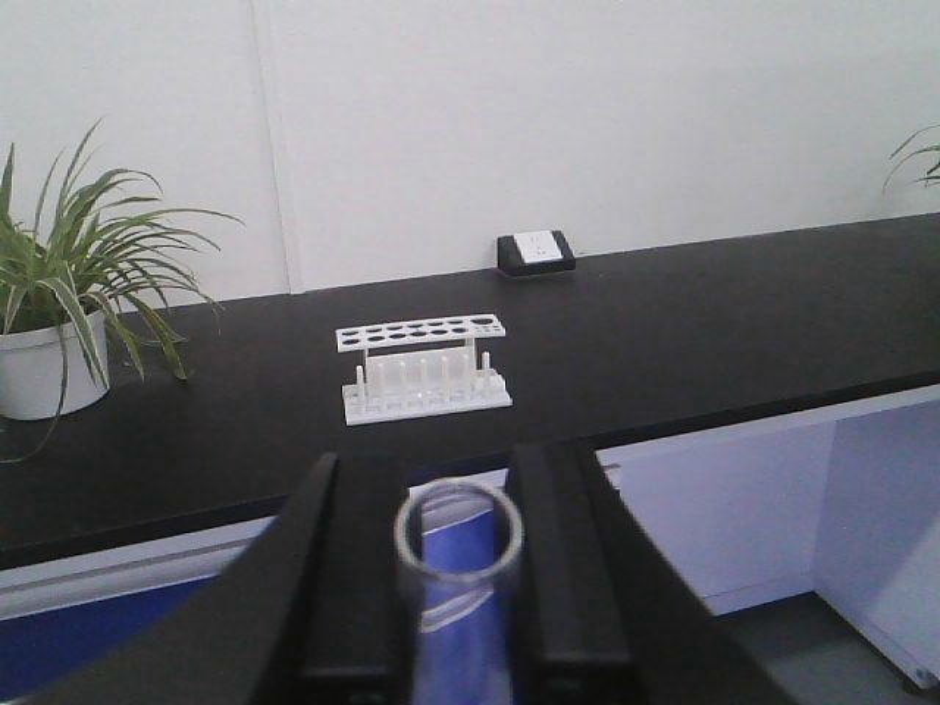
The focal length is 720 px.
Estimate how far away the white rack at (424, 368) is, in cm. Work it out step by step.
Real size ≈ 12.8 cm
Endpoints: (418, 320), (430, 415)
Size in pixels = √((430 − 418)² + (415 − 320)²) = 96 px
Distance = focal length × real size ÷ size in pixels = 720 × 12.8 ÷ 96 = 96.0 cm
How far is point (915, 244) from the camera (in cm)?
155.5
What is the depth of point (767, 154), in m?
1.651
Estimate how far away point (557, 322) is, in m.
1.221
